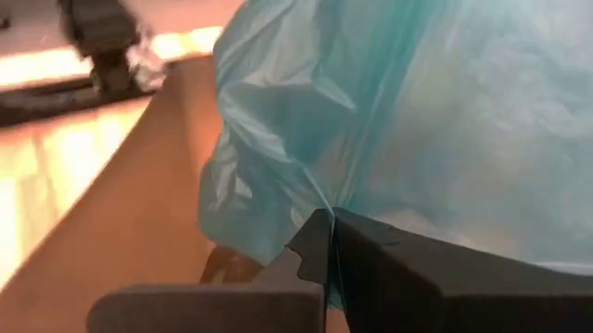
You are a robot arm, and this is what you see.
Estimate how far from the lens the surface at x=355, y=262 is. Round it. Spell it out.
Three inches
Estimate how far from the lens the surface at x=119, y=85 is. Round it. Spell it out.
Nineteen inches
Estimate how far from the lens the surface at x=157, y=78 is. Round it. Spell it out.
Twenty-one inches
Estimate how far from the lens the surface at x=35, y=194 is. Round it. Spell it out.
Fifteen inches
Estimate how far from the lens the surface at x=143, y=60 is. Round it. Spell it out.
Twenty-one inches
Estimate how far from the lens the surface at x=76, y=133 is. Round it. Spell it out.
Eighteen inches
